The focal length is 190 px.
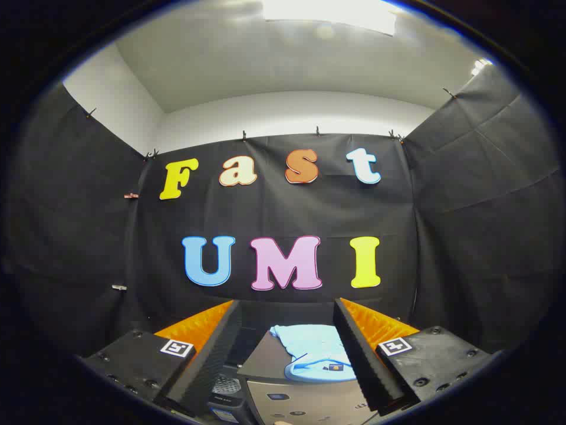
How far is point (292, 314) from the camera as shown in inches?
31.77

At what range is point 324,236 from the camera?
3.059 ft

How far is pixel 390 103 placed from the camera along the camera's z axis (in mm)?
1742

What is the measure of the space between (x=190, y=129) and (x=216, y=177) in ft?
3.59

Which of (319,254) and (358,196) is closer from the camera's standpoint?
(319,254)

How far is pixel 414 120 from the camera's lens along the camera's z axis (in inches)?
63.19

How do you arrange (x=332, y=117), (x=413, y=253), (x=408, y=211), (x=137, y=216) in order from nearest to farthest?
(x=413, y=253), (x=408, y=211), (x=137, y=216), (x=332, y=117)

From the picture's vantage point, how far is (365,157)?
109.3cm

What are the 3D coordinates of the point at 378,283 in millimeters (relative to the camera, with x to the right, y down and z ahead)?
(471, 400, 814)

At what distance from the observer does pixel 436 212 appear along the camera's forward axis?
0.78 metres

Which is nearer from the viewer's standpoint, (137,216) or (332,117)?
(137,216)

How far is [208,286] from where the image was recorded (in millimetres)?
882

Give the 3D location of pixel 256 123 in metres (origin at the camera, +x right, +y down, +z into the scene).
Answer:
(-0.249, -0.951, 1.618)

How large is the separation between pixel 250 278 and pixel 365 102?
2.31 meters

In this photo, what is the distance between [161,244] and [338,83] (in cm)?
254.7

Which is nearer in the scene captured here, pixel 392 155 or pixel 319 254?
pixel 319 254

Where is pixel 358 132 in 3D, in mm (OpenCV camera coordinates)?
(550, -688, 1247)

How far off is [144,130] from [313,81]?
6.699 feet

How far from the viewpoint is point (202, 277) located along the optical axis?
90.2cm

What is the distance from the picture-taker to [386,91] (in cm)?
174.0

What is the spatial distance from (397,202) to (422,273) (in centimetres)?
48.0

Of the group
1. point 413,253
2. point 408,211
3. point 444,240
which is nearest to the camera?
point 444,240

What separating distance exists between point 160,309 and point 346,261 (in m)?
1.11
